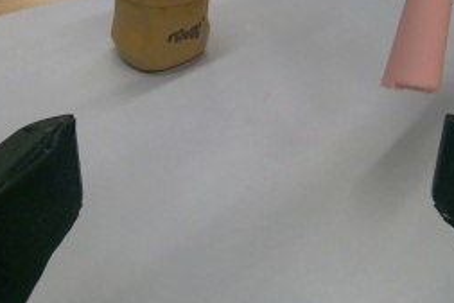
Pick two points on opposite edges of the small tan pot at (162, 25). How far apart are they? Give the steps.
Actual size: about 7.4 cm
Opposite edges: (116, 10), (207, 13)
Apparent size = sqrt((207 - 116)^2 + (13 - 10)^2) = 91 px
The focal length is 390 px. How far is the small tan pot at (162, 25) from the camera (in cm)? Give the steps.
Distance from the camera = focal length * actual size / apparent size = 390 * 7.4 / 91 = 31.7 cm
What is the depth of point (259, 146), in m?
0.273
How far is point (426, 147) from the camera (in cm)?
28.5
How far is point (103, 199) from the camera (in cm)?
22.8
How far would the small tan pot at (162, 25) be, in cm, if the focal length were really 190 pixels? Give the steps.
Distance from the camera = focal length * actual size / apparent size = 190 * 7.4 / 91 = 15.5 cm
